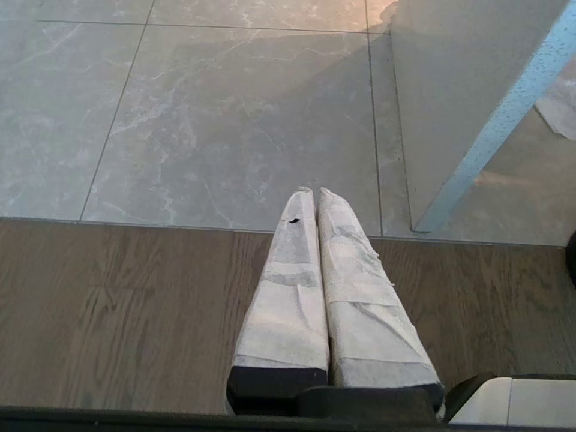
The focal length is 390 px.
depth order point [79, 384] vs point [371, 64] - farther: point [371, 64]
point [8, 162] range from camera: 33.7 in
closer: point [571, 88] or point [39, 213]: point [39, 213]
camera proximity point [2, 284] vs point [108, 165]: point [2, 284]
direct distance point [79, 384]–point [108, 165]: 18.0 in
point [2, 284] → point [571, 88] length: 54.1 in
